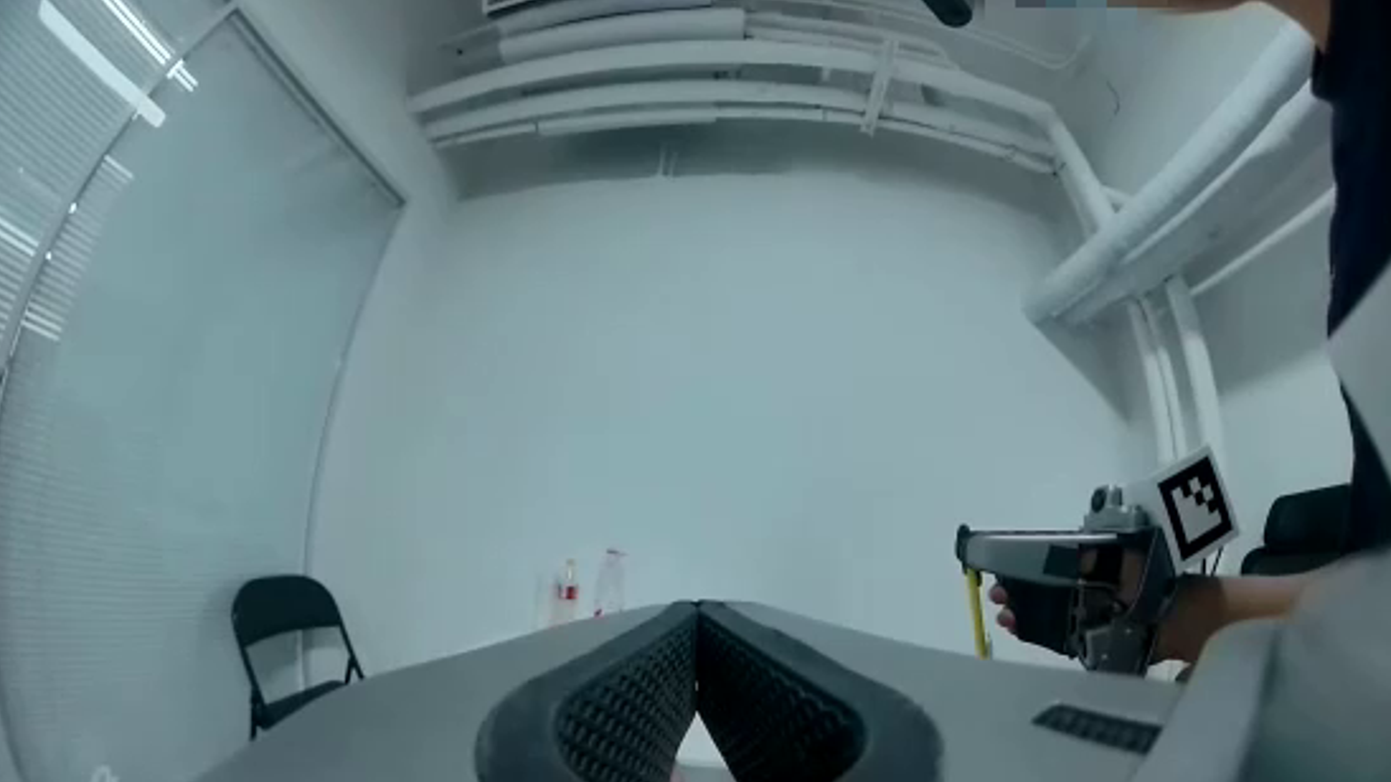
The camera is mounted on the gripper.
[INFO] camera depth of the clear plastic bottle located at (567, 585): 115.6 cm
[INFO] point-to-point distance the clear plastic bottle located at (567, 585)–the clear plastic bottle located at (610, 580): 14.4 cm
